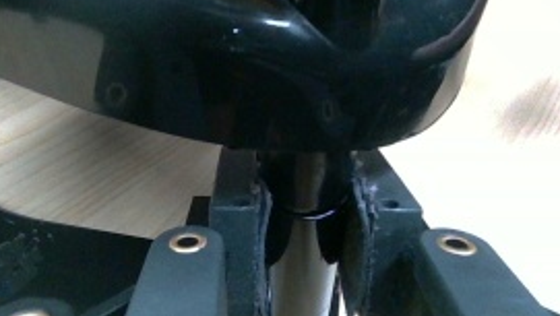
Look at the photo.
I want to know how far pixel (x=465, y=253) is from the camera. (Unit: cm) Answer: 7.0
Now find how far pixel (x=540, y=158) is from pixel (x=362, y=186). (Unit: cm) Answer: 16.2
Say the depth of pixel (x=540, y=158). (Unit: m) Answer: 0.210
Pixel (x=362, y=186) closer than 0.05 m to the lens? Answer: nope
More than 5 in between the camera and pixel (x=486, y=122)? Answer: yep
